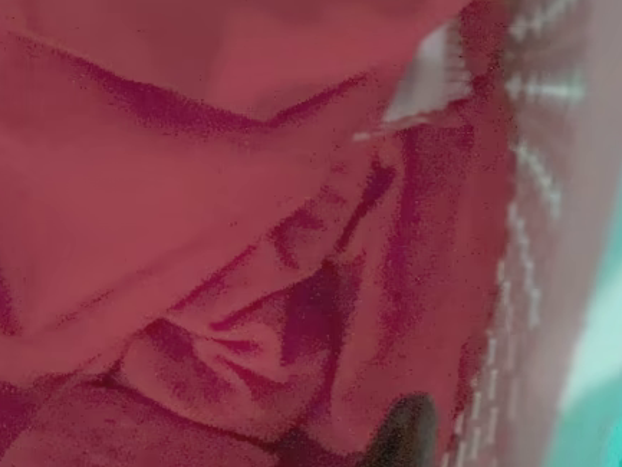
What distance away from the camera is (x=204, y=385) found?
0.21 meters

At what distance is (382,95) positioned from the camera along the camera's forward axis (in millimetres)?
163

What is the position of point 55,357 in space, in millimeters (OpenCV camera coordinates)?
(-65, 33, 205)

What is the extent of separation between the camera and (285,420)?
0.21m

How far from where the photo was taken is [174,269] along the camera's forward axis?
0.614 ft

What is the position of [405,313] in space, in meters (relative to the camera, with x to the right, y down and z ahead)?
(0.024, 0.021, 0.185)

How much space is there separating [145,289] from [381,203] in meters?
0.06

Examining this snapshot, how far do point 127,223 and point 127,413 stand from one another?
0.208 ft

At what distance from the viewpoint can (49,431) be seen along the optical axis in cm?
20.9

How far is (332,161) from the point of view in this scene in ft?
0.57

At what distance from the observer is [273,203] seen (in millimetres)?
174

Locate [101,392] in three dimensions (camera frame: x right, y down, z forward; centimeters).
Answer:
(-5.6, 4.5, 21.3)

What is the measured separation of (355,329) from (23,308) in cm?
7.9

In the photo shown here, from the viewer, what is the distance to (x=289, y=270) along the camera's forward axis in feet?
0.61

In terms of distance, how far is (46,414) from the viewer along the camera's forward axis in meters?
0.21
